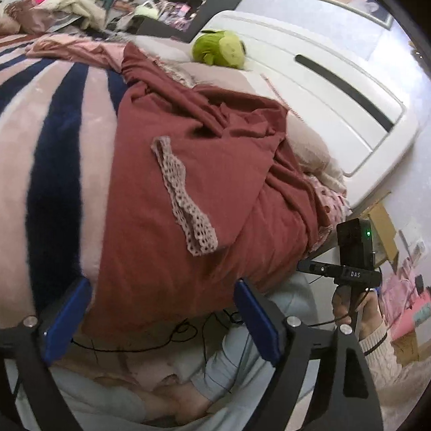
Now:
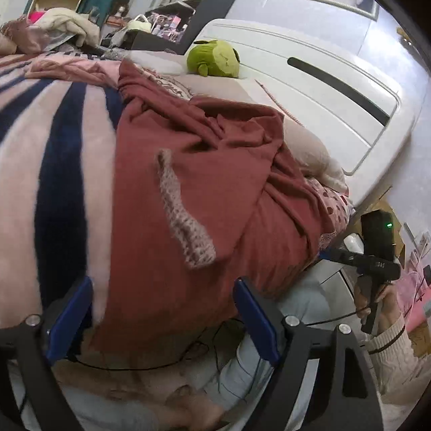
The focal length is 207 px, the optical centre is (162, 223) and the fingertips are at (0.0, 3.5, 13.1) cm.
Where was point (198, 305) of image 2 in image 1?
[195, 294]
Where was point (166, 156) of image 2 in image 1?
[170, 139]
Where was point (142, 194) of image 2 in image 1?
[143, 176]
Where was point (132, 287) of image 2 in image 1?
[128, 274]
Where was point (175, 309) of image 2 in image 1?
[172, 296]
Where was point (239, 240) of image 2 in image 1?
[241, 231]
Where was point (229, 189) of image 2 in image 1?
[232, 178]
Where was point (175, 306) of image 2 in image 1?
[173, 293]
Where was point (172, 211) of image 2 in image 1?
[174, 197]
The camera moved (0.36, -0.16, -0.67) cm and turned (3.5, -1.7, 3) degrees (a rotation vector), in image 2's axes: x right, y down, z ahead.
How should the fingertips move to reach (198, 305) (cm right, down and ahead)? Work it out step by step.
Match in image 1: (195, 294)
Lens distortion: small
Corrected for the turn = (195, 294) rotated by (-3.5, 1.7, -3) degrees = (206, 307)
Parallax in x = 206 - 198 = 8 px, too small to triangulate
Depth ≈ 14.0 cm
Right of the camera ≈ 2.6 cm
Down from the camera ≈ 6.0 cm
From the fingertips = (right, down, depth) - fingertips = (2.6, 6.0, 14.0) - (0.0, 3.5, 13.1) = (2.6, 2.5, 0.9) cm
Would the fingertips close on that exact spot? no
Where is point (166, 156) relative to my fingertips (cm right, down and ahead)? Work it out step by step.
Match in image 1: (170, 139)
Lens distortion: small
Corrected for the turn = (170, 139) rotated by (-3.5, 1.7, -3) degrees = (172, 153)
Parallax in x = 172 - 166 = 6 px, too small to triangulate
Depth ≈ 14.3 cm
Right of the camera ≈ 0.3 cm
Down from the camera ≈ -4.8 cm
From the fingertips = (right, down, depth) - fingertips = (0.3, -4.8, 14.3) - (0.0, 3.5, 13.1) = (0.3, -8.3, 1.2) cm
Would the fingertips close on that exact spot? no
